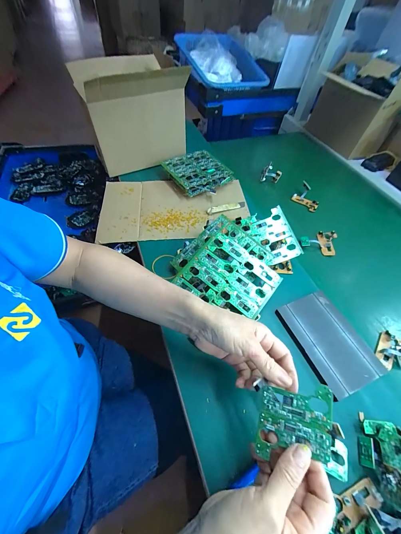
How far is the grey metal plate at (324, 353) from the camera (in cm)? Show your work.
Edge pixels: (296, 300), (362, 387)
Physical size ≈ 17.9 cm
Apparent size = √((362 − 296)² + (387 − 300)²) = 109 px
Focal length ≈ 220 px
Distance from the camera = focal length × physical size / apparent size = 220 × 17.9 / 109 = 36.1 cm
